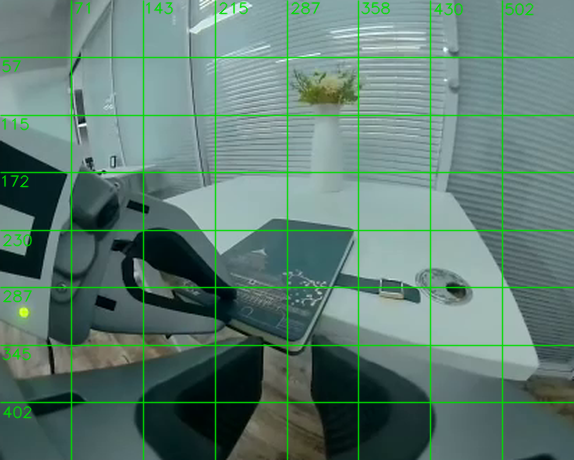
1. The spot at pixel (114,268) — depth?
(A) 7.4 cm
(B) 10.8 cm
B
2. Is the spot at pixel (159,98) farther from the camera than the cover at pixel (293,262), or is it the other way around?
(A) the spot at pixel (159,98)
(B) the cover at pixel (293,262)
A
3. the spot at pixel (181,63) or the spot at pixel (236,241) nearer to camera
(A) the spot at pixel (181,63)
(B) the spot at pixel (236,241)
B
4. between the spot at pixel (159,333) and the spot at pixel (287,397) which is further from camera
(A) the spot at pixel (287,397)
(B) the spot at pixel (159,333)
A
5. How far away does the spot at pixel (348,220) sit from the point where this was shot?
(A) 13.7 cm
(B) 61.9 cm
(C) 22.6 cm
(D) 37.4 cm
D
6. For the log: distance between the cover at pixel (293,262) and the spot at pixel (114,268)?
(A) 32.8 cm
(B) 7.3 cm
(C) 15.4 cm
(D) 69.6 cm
C
